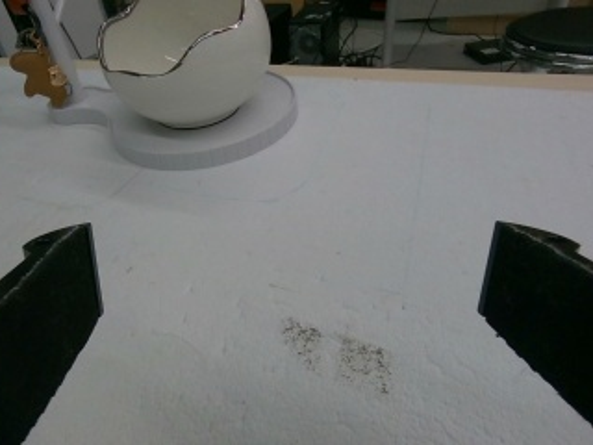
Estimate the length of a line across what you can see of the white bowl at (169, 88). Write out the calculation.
Actual size ≈ 12.6 cm
Opposite edges: (102, 63), (267, 63)
Apparent size = 267 - 102 = 165 px
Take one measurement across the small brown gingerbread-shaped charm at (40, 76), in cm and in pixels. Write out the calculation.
Actual size ≈ 3.8 cm
Opposite edges: (24, 89), (56, 66)
Apparent size = √((56 - 24)² + (89 - 66)²) = 39 px
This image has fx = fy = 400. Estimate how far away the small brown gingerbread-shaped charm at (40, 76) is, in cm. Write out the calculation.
Depth = focal length × actual size / apparent size = 400 × 3.8 / 39 = 39.0 cm
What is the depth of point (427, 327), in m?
0.18
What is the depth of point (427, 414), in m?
0.15
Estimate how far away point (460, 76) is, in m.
0.38
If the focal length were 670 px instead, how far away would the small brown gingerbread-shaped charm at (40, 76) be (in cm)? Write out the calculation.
Depth = focal length × actual size / apparent size = 670 × 3.8 / 39 = 65.3 cm
